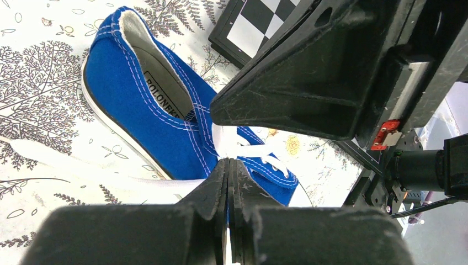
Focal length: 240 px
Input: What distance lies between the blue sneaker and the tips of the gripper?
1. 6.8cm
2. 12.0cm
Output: 1
